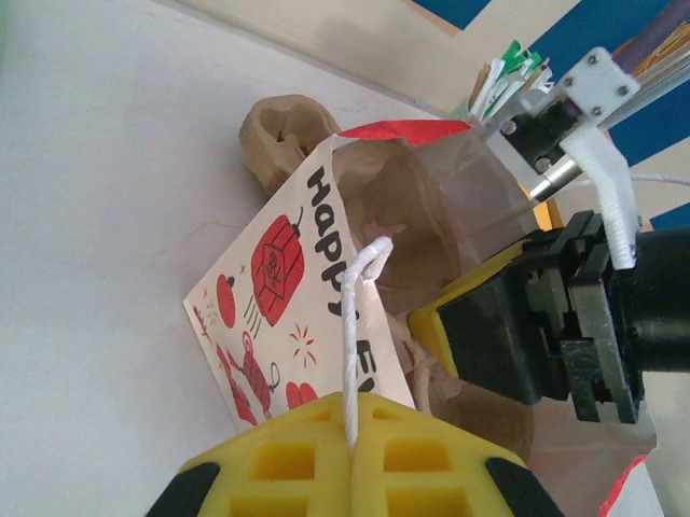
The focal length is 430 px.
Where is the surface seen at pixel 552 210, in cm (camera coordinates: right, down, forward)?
(36.7, -8.4, 74.8)

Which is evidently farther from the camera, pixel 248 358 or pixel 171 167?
pixel 171 167

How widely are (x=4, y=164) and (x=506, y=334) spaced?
40.1cm

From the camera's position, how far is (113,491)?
29.8 centimetres

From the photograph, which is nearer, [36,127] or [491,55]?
[36,127]

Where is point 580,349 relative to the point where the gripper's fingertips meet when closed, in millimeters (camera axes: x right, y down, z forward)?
(82, -2, 56)

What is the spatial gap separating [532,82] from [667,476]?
27.08 inches

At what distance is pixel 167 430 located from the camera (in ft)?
1.087

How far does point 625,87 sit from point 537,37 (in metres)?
0.656

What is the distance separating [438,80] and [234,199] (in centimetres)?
46.7

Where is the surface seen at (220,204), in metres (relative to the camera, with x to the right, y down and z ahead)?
(-0.130, -0.056, 0.441)

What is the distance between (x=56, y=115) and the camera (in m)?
0.384

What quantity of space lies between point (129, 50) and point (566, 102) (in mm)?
472

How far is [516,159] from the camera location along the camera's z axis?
16.3cm

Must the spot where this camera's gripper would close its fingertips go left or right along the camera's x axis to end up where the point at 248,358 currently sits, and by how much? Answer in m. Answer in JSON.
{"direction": "left", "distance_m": 0.061}

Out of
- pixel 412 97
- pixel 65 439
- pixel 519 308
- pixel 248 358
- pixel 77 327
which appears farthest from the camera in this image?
pixel 412 97

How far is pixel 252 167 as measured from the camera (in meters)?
0.428

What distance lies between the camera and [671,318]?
0.148 m

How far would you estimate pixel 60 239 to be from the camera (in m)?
0.345

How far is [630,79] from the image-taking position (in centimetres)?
13.3

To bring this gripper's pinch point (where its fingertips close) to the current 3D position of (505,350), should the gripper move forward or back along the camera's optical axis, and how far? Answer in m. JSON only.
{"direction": "forward", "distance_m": 0.083}

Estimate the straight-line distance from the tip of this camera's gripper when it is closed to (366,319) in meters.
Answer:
0.060

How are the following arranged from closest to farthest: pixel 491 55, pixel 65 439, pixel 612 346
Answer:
pixel 612 346
pixel 65 439
pixel 491 55

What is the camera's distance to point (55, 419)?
29.6cm

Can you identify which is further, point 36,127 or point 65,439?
point 36,127

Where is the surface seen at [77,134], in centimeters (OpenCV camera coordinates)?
(-24.8, -11.5, 38.8)

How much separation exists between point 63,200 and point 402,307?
0.305 meters
